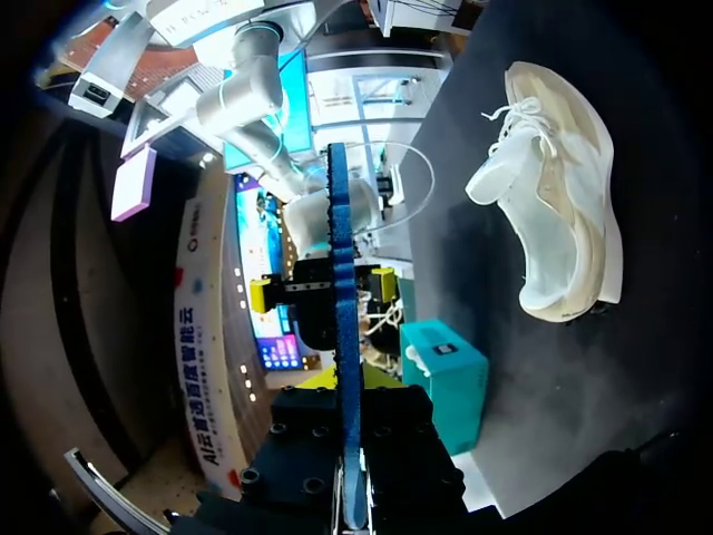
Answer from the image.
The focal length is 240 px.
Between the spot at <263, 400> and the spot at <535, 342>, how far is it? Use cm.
Best guess: 735.8 cm.
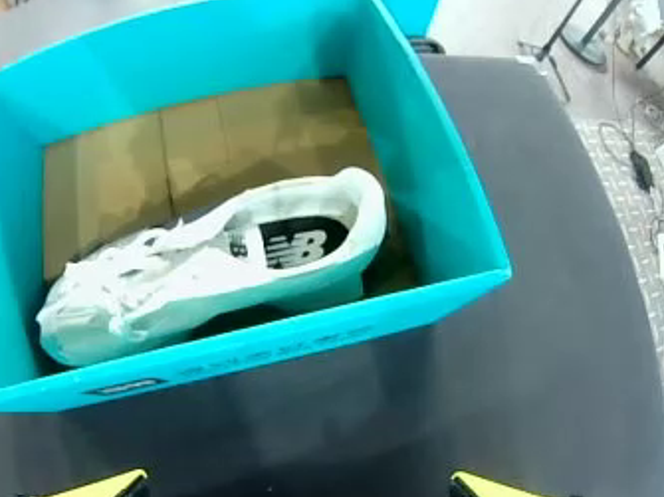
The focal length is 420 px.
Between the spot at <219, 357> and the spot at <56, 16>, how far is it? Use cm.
Best guess: 199.3 cm.
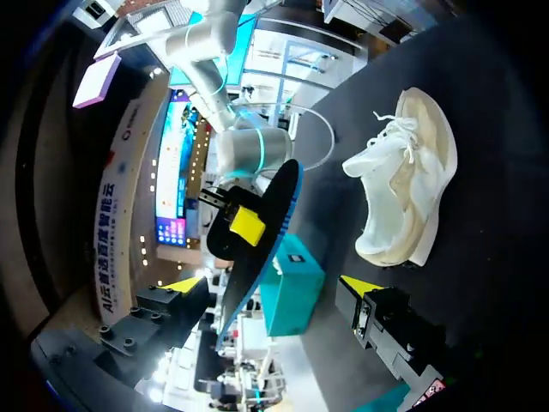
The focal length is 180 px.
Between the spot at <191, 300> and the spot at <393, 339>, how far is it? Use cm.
Best guess: 9.0 cm.
